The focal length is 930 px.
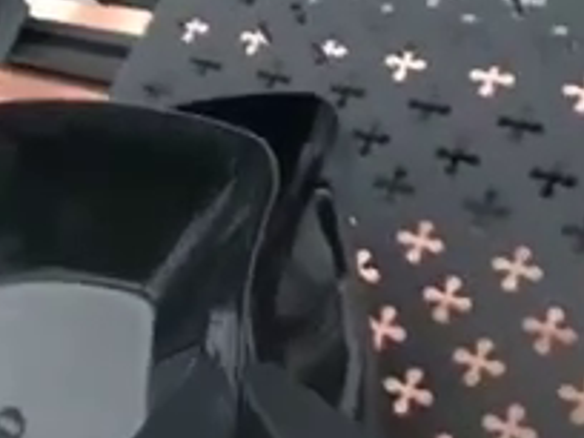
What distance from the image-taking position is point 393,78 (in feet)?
0.58

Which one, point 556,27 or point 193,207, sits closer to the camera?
point 193,207

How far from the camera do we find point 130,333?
0.463 ft

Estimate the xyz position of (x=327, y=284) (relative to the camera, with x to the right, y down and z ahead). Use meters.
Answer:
(0.005, 0.009, 0.135)

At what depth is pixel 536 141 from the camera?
16.0cm

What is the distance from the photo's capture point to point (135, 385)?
0.14 meters

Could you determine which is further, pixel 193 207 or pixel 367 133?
pixel 367 133

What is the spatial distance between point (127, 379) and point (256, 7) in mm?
89

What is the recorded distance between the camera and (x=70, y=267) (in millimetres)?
148

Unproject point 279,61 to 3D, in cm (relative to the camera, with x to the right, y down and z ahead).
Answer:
(-0.3, -3.1, 18.6)

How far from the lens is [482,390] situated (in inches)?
5.72

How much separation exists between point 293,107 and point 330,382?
1.84 inches

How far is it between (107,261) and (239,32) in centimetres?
6.6

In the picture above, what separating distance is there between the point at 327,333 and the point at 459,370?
2.8cm

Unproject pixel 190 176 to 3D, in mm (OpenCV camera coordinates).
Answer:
(-16, -7, 145)

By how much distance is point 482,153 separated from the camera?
0.16m

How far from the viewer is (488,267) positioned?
15.4 cm

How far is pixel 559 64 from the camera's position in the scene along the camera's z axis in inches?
6.50

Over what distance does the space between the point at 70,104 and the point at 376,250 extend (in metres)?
0.06

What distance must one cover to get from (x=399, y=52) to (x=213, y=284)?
0.211ft
